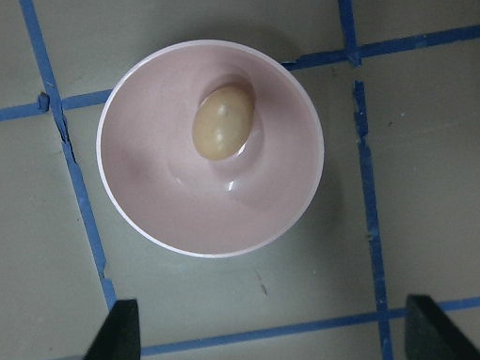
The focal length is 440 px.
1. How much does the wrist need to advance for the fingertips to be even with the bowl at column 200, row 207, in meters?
0.156
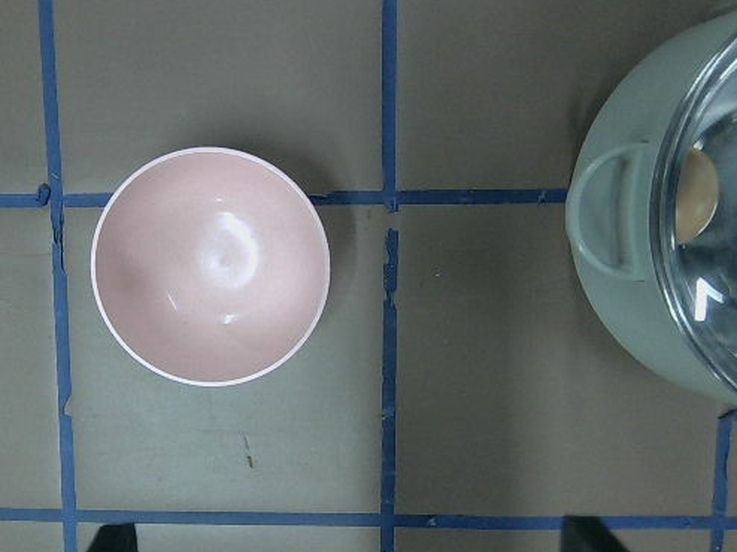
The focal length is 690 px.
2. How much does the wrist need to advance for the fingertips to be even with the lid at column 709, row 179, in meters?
0.255
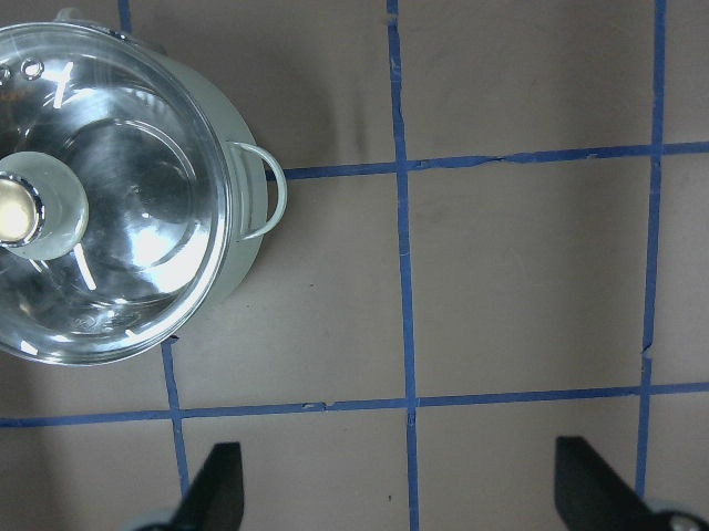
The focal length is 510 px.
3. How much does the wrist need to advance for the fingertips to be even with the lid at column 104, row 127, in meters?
0.273
